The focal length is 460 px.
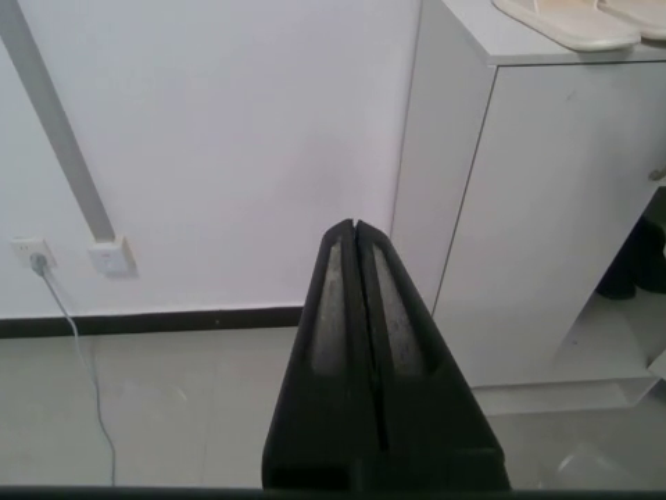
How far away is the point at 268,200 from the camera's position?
2.223 ft

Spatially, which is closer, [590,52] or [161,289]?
[590,52]

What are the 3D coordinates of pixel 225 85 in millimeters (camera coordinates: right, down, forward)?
(-136, -204, 558)

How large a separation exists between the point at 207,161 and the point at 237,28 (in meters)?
0.182

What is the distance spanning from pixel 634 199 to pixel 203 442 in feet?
2.248

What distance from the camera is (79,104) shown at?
1.812ft

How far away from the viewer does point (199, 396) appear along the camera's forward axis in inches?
30.46

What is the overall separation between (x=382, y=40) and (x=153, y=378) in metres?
0.657

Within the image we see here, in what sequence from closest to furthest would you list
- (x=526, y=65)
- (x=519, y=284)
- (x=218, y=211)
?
(x=526, y=65) → (x=519, y=284) → (x=218, y=211)

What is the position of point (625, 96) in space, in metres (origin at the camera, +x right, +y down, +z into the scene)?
(0.239, -0.126, 0.379)

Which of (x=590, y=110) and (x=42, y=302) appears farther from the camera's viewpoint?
(x=42, y=302)

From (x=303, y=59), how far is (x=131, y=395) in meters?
0.616

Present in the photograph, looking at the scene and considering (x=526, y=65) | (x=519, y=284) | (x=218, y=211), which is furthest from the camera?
(x=218, y=211)

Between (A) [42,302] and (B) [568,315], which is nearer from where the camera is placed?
(B) [568,315]

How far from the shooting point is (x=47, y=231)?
26.42 inches

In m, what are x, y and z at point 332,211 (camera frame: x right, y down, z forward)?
(-0.005, -0.059, 0.704)

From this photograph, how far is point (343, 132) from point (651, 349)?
570mm

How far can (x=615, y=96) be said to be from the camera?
0.378 metres

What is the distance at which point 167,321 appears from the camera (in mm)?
822

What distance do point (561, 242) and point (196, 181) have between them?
1.555 feet

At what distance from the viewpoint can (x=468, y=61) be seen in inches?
15.29

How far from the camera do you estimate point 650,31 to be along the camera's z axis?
35.5 centimetres

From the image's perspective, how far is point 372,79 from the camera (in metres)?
0.572
